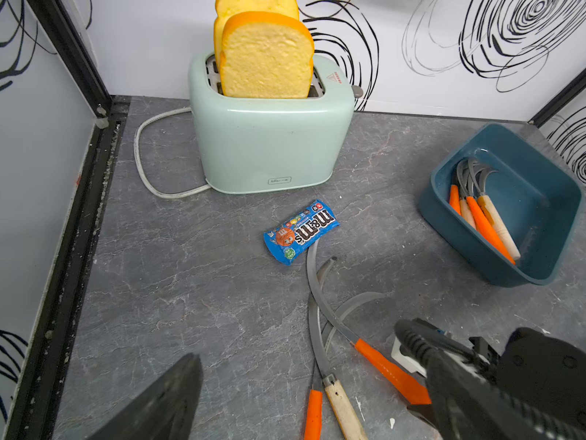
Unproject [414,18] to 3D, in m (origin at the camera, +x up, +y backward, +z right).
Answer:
(0.387, -0.488, 0.252)

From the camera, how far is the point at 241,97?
298 millimetres

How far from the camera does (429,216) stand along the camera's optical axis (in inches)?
17.47

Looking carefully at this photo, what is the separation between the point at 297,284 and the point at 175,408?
0.293m

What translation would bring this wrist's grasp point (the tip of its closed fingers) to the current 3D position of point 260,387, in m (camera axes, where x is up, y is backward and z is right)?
(-0.140, -0.209, -0.047)

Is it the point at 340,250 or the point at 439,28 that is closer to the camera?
the point at 340,250

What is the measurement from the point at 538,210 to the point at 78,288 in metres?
0.876

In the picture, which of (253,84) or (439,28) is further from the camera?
(439,28)

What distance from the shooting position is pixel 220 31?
29.2 cm

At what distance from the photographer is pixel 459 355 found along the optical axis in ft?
0.793

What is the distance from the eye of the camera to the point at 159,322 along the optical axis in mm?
324

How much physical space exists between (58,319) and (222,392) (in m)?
0.240

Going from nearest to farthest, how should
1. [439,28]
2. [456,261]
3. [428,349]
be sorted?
[428,349], [456,261], [439,28]

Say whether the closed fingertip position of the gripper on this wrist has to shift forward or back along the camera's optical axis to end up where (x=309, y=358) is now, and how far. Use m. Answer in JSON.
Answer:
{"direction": "forward", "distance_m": 0.230}

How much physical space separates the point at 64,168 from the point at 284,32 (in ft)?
1.337

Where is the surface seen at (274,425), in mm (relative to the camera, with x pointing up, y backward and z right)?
(-224, -287, -21)

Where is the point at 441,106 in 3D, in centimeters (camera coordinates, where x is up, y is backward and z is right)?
(29.7, -65.7, 41.7)

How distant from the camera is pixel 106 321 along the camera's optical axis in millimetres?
317

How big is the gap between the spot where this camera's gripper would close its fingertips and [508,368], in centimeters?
16.2

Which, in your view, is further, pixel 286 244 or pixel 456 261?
pixel 456 261

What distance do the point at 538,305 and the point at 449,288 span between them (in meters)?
0.183

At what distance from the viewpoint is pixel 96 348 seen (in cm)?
30.3

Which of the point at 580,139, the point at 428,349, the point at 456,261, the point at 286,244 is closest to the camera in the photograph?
the point at 428,349

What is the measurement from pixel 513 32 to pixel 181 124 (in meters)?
0.755

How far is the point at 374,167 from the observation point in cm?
51.3

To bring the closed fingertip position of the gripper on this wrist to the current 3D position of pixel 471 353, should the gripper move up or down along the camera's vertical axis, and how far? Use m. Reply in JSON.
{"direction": "down", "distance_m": 0.083}

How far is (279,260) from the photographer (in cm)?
37.1
